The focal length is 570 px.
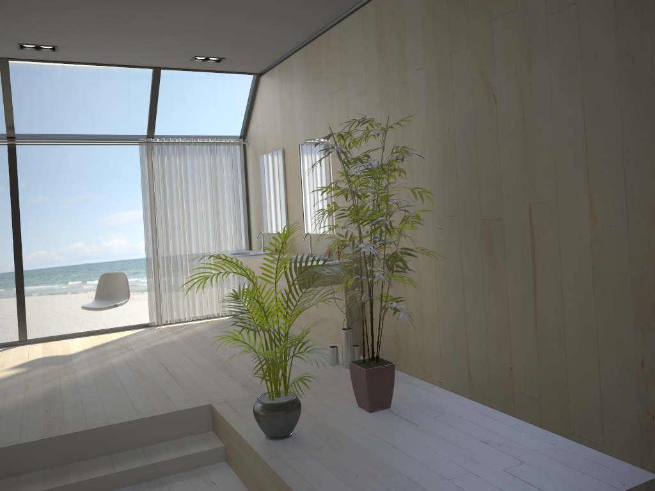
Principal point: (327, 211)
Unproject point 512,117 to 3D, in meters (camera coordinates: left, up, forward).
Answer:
(-0.98, 0.50, 3.00)

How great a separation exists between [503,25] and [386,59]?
1.15 metres

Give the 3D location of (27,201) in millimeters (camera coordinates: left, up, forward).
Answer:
(7906, 276, 14906)

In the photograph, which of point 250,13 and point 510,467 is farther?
point 250,13

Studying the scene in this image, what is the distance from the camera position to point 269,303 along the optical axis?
291 centimetres

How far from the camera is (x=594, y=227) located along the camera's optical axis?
102 inches

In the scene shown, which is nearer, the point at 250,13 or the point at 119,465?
the point at 119,465

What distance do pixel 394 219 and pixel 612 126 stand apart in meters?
1.81

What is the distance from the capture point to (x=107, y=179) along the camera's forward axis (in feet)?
51.6

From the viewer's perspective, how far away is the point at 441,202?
3573mm

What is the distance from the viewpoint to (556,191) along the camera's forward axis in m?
2.77

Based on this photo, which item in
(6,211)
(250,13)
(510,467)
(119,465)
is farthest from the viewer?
(6,211)

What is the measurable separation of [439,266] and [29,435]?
2.63 m

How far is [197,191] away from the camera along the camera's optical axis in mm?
6517

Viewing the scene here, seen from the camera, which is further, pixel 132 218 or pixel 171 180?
pixel 132 218

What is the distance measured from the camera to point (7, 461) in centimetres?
310

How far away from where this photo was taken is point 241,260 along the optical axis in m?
5.55

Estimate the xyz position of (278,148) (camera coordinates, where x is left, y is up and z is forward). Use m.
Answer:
(0.51, 0.67, 5.94)

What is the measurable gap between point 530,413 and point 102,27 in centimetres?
414

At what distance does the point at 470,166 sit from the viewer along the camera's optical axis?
10.9 feet

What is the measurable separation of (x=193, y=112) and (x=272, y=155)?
1111 centimetres

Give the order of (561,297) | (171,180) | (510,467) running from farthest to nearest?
(171,180), (561,297), (510,467)

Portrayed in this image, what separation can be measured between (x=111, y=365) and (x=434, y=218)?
2.99 meters
